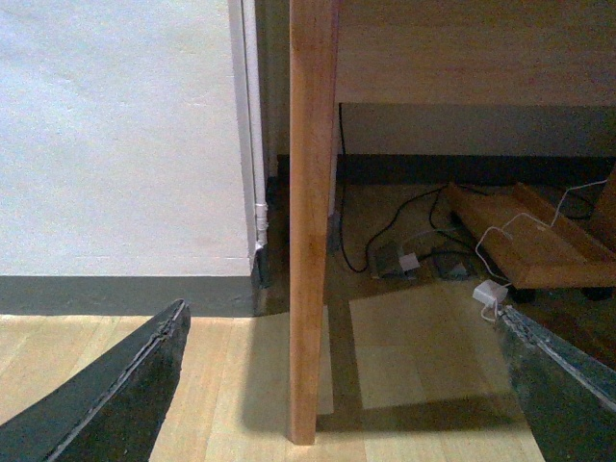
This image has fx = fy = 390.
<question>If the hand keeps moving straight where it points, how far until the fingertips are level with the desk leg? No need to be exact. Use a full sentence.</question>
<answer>The forward distance from the fingertips along the gripper's pointing direction to the desk leg is 237 mm.</answer>
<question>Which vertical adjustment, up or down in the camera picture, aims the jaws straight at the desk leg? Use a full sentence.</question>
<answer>In the wrist camera frame, the gripper points at the desk leg by going up.</answer>
